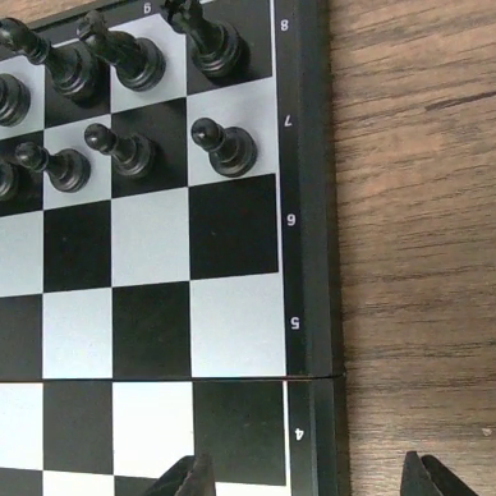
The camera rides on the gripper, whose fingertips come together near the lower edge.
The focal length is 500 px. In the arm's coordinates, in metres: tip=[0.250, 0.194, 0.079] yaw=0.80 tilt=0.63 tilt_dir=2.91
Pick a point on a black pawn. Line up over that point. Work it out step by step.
Black pawn: pixel (232, 150)
Where the gripper would land: (381, 434)
Error right in the picture ≈ -0.038 m
Error up in the picture ≈ 0.087 m
Picture right, in the arm's axes = (cos(yaw), sin(yaw)) = (cos(0.80), sin(0.80)) = (0.697, 0.717)
Picture up, in the arm's axes = (-sin(yaw), cos(yaw)) = (-0.717, 0.697)
Move = error right × picture right + error up × picture up = -0.038 × (0.697, 0.717) + 0.087 × (-0.717, 0.697) = (-0.089, 0.033) m
New position = tip + move = (0.250, 0.194) + (-0.089, 0.033) = (0.161, 0.227) m
Distance to move = √((-0.089)² + 0.033²) = 0.095 m
Lined up already (within 0.02 m)? 0.095 ≥ 0.02, so no
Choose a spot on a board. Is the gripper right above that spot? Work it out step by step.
Board: pixel (120, 326)
Where the gripper would land: (381, 434)
Error right in the picture ≈ -0.086 m
Error up in the picture ≈ 0.035 m
Picture right, in the arm's axes = (cos(yaw), sin(yaw)) = (cos(0.80), sin(0.80)) = (0.697, 0.717)
Picture up, in the arm's axes = (-sin(yaw), cos(yaw)) = (-0.717, 0.697)
Move = error right × picture right + error up × picture up = -0.086 × (0.697, 0.717) + 0.035 × (-0.717, 0.697) = (-0.085, -0.037) m
New position = tip + move = (0.250, 0.194) + (-0.085, -0.037) = (0.165, 0.157) m
Distance to move = √((-0.085)² + (-0.037)²) = 0.093 m
Lined up (within 0.02 m)? 0.093 ≥ 0.02, so no
